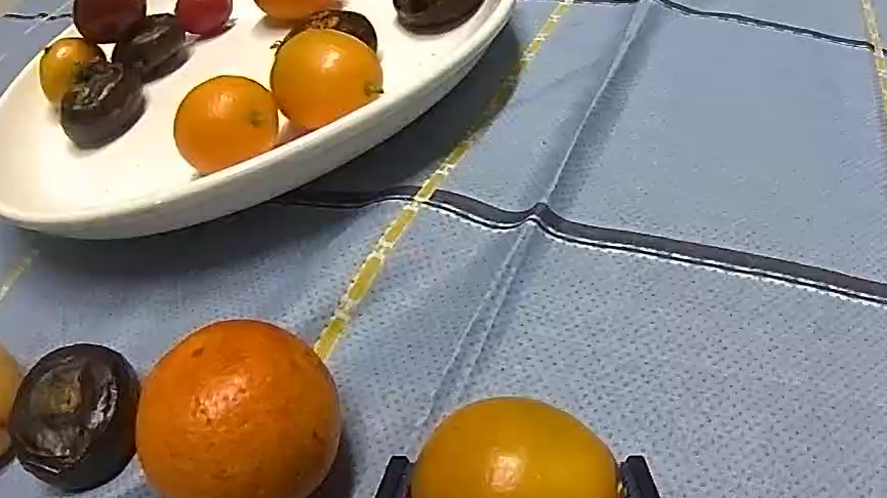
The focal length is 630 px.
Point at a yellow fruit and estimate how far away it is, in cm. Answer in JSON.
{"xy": [513, 479], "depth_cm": 10.1}
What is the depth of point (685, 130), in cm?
21.0
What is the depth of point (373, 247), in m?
0.179
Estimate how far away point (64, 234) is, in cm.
16.0
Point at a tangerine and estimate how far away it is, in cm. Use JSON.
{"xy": [239, 405], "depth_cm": 10.8}
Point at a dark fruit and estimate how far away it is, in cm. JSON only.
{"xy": [80, 396], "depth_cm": 13.2}
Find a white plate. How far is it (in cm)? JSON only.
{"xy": [34, 178], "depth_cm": 20.9}
